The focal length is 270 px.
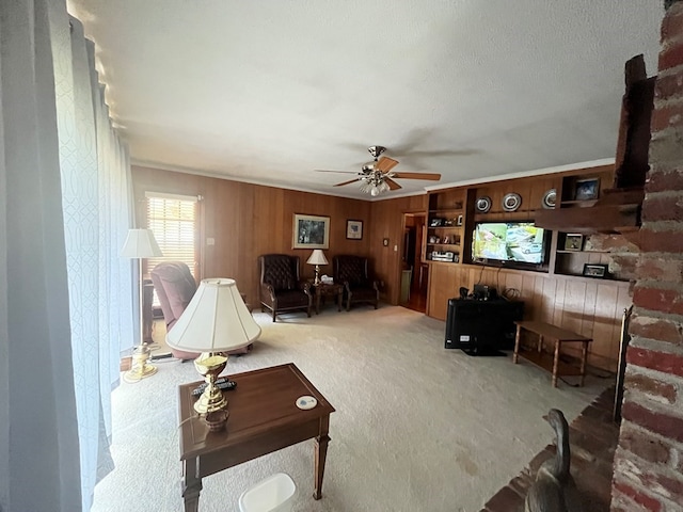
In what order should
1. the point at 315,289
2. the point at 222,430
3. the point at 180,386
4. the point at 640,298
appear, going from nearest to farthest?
the point at 640,298, the point at 222,430, the point at 180,386, the point at 315,289

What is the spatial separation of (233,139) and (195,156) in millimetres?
1090

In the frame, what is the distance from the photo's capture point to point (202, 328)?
123 centimetres

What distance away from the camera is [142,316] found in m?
3.26

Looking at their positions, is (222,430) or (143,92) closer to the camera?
(222,430)

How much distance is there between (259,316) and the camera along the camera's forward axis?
4891mm

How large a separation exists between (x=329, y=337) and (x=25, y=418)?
3378 millimetres

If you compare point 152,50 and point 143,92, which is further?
point 143,92

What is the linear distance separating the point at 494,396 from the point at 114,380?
3265mm

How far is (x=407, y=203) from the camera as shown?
19.2 ft

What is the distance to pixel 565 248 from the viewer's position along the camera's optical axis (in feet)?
11.6

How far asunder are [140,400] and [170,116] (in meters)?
2.51

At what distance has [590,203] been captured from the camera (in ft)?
11.1

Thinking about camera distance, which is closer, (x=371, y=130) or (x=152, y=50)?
(x=152, y=50)

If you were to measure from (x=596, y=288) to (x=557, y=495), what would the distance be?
3530mm

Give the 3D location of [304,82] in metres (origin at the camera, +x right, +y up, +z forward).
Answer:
(-0.25, 1.16, 1.83)

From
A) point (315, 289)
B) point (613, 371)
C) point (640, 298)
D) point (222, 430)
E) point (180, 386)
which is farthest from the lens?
point (315, 289)

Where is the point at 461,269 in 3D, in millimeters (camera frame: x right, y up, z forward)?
(2088, -232, 4766)

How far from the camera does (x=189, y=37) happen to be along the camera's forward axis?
1457mm

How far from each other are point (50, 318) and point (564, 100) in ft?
9.72

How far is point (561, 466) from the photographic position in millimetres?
901

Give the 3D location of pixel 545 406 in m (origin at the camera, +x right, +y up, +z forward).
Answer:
(1.86, -1.38, 2.50)

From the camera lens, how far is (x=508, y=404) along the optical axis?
8.23 ft
